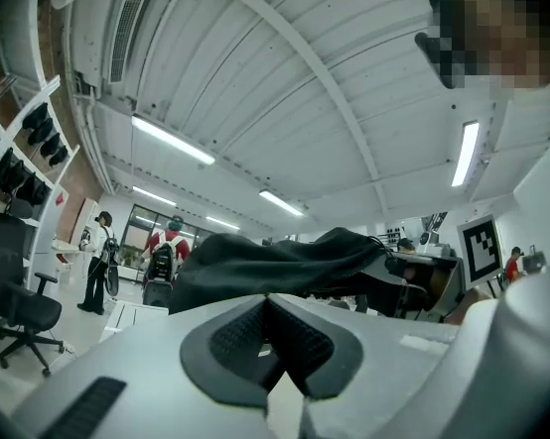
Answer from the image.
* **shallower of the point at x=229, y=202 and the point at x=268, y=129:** the point at x=268, y=129
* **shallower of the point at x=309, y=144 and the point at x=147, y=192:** the point at x=309, y=144
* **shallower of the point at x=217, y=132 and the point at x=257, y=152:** the point at x=217, y=132
